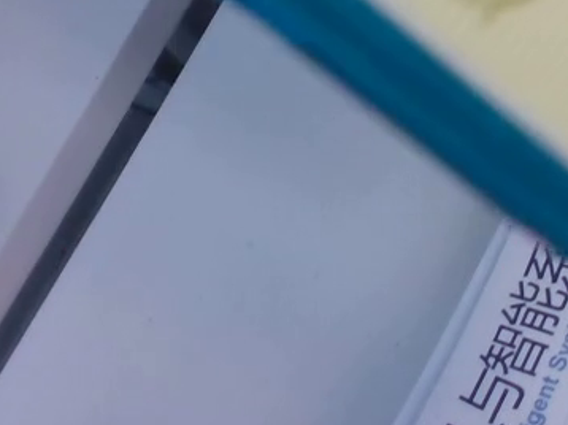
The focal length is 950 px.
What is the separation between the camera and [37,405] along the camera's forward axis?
632 mm

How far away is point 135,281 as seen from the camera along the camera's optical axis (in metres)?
0.636

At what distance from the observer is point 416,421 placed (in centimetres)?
40.0

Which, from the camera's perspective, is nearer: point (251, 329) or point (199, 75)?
point (251, 329)

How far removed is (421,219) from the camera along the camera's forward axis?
0.518 m

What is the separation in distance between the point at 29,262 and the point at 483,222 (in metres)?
0.400

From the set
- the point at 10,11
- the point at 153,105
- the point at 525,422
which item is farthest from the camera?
the point at 10,11

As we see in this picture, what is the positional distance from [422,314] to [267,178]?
0.558 ft

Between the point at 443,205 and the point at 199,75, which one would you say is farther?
the point at 199,75

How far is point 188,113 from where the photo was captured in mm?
699

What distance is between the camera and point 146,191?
680 mm

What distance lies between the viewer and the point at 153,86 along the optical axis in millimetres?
791

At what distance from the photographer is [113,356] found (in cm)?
61.2

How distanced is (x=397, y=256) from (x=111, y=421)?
0.206 m

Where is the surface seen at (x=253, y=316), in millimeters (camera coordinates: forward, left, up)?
(556, 18, -61)

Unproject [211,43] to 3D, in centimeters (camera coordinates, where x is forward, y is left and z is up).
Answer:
(72.7, 5.4, 12.7)

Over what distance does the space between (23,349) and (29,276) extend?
9.3 centimetres

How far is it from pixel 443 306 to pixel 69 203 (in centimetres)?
38.3

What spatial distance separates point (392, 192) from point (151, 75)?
1.042 ft

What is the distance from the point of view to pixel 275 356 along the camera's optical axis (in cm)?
53.0

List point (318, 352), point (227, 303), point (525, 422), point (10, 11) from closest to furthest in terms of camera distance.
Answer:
point (525, 422) → point (318, 352) → point (227, 303) → point (10, 11)

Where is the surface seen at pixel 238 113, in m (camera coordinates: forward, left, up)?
(0.664, 0.031, 0.069)

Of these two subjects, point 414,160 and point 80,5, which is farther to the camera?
point 80,5
